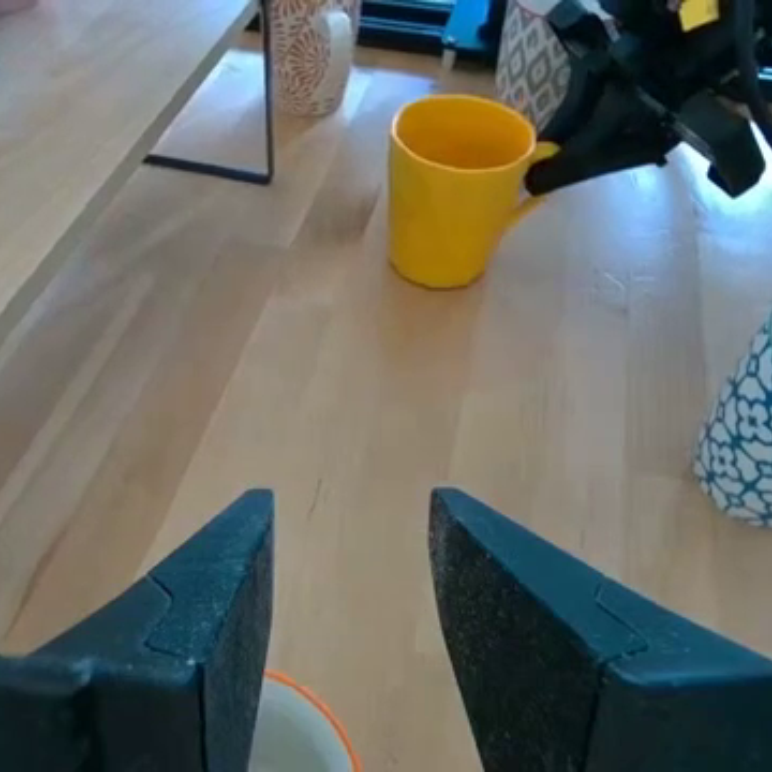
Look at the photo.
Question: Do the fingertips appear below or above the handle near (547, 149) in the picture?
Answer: below

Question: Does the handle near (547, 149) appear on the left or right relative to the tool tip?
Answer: right

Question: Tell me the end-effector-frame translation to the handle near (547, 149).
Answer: right: 6.0 inches, up: 2.0 inches, forward: 14.3 inches

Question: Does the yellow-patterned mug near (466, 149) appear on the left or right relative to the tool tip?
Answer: right

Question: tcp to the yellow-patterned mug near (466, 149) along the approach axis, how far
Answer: 15.8 inches

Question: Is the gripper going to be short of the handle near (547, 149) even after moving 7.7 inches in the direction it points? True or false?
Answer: true

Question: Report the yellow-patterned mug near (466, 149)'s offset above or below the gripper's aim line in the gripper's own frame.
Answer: up: 2.0 inches

